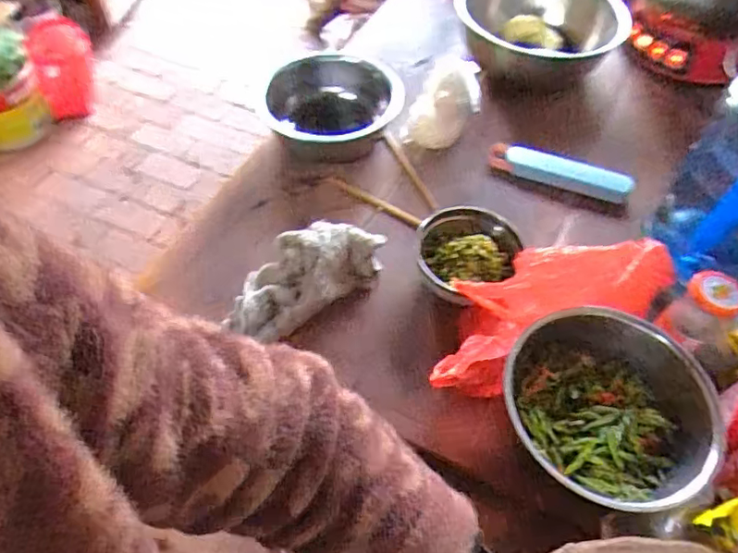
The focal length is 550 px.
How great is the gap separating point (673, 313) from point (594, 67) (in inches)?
20.38

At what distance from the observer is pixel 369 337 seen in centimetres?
70.6

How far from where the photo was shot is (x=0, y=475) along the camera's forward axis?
0.521ft

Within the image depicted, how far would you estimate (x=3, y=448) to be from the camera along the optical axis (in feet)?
0.523

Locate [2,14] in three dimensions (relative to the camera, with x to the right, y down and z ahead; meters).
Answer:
(-1.140, -0.815, 1.722)

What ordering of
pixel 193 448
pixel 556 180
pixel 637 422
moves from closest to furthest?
1. pixel 193 448
2. pixel 637 422
3. pixel 556 180

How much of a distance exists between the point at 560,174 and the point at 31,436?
81.6 centimetres

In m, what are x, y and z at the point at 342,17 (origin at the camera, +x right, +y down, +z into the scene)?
(-0.100, -0.982, 2.096)

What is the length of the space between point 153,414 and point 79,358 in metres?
0.043

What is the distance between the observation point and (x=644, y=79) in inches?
40.71

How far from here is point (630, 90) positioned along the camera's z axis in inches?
40.93

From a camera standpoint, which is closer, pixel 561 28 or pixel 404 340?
pixel 404 340

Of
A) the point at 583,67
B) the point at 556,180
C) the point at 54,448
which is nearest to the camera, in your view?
the point at 54,448

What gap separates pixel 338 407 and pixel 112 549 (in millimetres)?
158

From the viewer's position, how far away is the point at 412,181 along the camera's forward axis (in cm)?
90.7

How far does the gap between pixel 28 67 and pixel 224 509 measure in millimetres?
1840

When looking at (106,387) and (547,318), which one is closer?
(106,387)

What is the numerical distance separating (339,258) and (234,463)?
0.442m

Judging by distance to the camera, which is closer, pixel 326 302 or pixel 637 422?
pixel 637 422

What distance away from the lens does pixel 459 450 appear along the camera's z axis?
629 millimetres

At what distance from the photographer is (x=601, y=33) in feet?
3.175

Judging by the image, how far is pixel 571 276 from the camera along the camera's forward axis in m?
0.636

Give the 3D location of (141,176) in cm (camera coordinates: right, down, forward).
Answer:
(-73.8, -32.6, 179.9)
